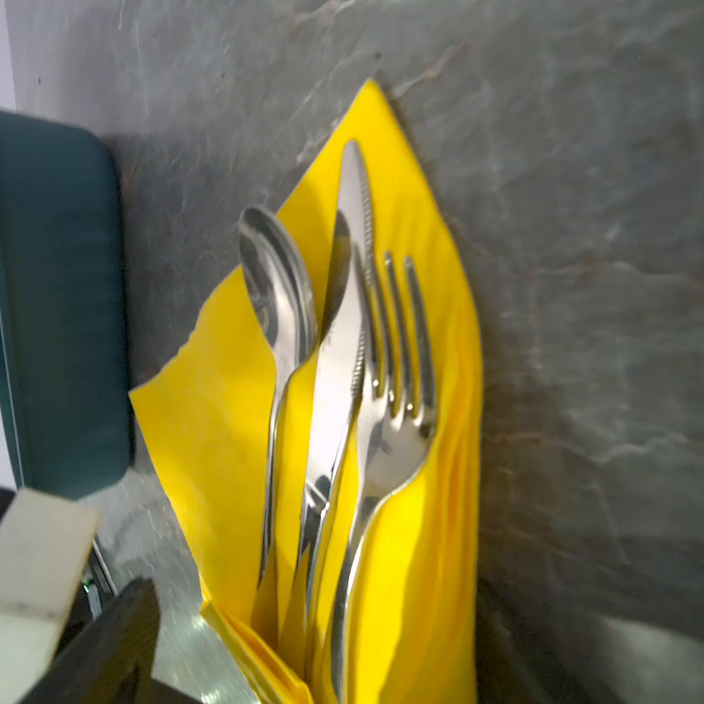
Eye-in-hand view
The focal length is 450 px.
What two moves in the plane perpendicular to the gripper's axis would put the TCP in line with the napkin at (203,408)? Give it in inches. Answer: Left by 1.6 in, down by 0.8 in
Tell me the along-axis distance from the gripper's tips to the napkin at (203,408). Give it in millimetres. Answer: Approx. 98 mm
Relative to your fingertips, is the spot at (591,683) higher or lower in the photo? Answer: Lower
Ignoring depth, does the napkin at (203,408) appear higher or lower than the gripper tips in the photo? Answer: Higher
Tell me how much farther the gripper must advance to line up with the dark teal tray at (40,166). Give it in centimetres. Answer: Approx. 18.0 cm
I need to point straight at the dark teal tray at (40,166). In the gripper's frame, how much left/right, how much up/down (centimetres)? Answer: Left by 13.1 cm, up by 6.3 cm
